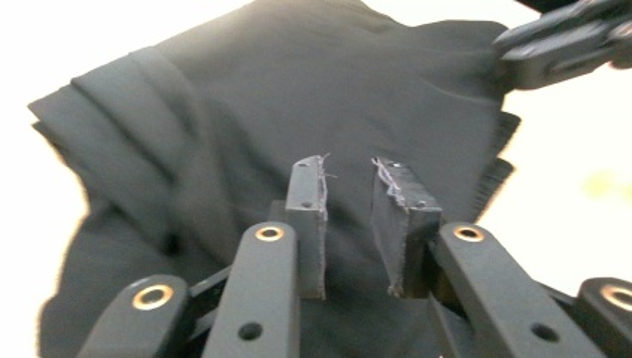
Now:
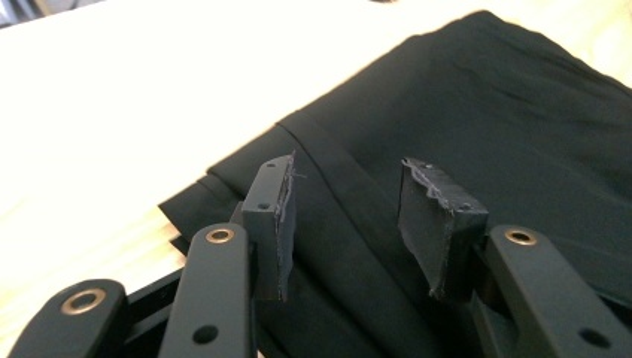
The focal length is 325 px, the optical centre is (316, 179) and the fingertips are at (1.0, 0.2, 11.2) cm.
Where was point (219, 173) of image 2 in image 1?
[86, 89]
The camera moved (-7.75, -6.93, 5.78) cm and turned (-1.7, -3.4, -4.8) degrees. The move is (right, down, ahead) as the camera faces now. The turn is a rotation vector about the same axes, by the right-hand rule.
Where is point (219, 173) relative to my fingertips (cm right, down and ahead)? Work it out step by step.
In image 1: (86, 89)
Lens distortion: small
Without the rotation = (86, 89) rotated by (1.7, 3.4, 4.8) degrees = (120, 65)
Shift in y = 65 − 173 = -108 px
Pixels from centre = 65 − 179 = -114 px
Depth = (focal length × move down − pixels from centre × move ahead) / shift = (325 × (-6.93) − (-114) × 5.78) / (-108) = (-2252.25 − (-658.92)) / (-108) = -1593.33 / (-108) = 14.8 cm
Right of the camera = (x − centre x) × depth / focal length = (219 − 316) × 14.8 / 325 = -4.4 cm
Down from the camera = (y − centre y) × depth / focal length = (173 − 179) × 14.8 / 325 = -0.3 cm
From the fingertips = (right, down, depth) − fingertips = (-4.4, -0.3, 14.8) − (1.0, 0.2, 11.2) = (-5.4, -0.5, 3.6) cm
Would closing now pinch that exact spot? no
